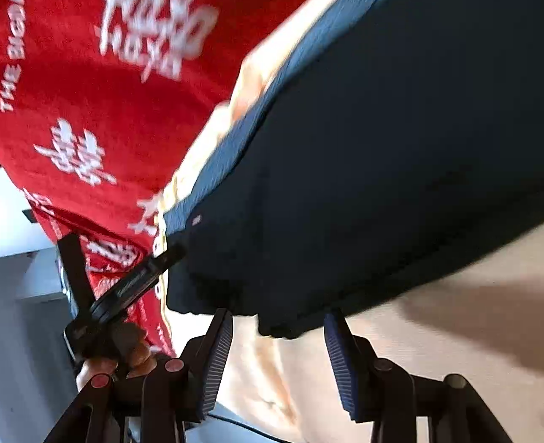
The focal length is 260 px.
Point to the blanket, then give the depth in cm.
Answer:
[94,88], 27.5 cm

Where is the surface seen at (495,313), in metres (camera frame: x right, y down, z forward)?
(0.116, 0.043, 0.090)

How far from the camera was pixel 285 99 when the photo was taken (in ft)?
0.682

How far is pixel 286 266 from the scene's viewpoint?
0.215 metres

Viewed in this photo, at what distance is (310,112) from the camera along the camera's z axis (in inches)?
7.42

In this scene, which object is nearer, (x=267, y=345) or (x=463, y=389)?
(x=463, y=389)

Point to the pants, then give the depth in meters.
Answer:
[410,173], 0.130 meters

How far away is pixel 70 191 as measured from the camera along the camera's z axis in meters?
0.567

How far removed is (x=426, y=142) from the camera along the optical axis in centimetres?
12.0

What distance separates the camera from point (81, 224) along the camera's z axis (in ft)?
2.702

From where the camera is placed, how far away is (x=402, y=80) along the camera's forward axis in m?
0.126

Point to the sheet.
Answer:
(495, 363)

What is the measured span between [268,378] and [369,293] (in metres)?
0.176

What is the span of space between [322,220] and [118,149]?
0.415 metres

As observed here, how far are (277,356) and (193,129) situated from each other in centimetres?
34.8

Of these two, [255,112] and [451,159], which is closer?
[451,159]

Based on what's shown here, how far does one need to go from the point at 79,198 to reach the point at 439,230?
83.2 centimetres

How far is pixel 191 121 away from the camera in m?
0.369

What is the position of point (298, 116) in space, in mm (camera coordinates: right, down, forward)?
(21, -86, 199)

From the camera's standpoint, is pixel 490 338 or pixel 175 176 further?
pixel 175 176
